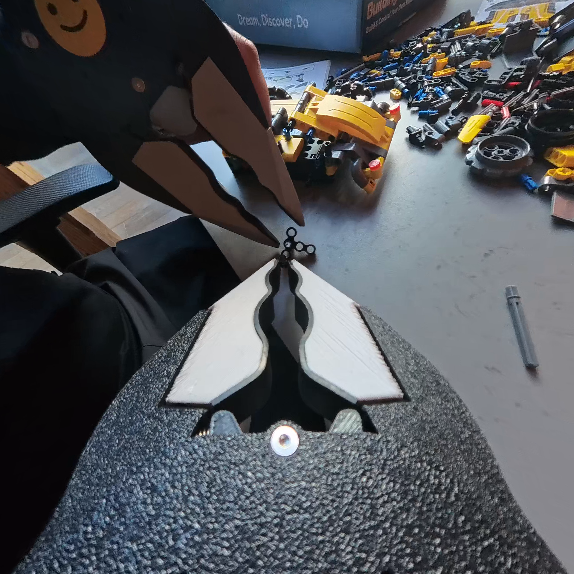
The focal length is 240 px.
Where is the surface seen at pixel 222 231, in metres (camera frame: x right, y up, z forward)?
(-0.057, 0.049, 0.212)

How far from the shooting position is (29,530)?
15.9 cm

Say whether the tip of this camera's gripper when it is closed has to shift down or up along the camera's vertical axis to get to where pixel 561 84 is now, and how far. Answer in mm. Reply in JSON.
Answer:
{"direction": "up", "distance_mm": 154}

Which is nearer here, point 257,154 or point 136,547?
point 136,547

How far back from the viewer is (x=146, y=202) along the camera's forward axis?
1.487m

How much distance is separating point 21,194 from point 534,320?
0.604 metres

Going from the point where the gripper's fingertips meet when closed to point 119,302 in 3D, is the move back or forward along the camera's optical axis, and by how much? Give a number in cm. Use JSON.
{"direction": "forward", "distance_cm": 14.1}

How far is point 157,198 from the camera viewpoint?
0.145 meters

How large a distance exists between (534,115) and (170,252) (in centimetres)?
39.4

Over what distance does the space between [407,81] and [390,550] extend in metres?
0.357

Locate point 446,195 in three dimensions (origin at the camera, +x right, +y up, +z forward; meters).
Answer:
(0.119, 0.068, 0.179)

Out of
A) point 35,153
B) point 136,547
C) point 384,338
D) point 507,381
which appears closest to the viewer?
point 136,547

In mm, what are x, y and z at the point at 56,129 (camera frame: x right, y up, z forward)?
(-175, 119, 183)

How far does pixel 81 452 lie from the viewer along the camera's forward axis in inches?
7.37

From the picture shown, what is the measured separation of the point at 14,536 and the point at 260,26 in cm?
61.7

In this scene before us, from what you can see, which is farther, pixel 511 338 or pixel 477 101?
pixel 477 101

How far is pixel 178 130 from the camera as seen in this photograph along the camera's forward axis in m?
0.137

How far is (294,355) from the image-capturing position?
14.5 cm

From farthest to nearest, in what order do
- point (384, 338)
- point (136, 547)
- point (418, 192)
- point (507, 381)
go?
1. point (418, 192)
2. point (507, 381)
3. point (384, 338)
4. point (136, 547)

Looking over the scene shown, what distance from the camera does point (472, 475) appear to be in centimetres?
5.0

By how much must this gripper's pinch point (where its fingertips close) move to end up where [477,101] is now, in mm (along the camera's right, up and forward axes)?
(172, 153, 65)

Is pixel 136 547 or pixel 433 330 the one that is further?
pixel 433 330

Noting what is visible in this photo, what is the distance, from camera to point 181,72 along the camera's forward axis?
4.66 inches

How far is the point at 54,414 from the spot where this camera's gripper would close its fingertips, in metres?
0.205

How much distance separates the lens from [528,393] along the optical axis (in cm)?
11.3

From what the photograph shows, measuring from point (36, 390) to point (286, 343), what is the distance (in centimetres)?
18.6
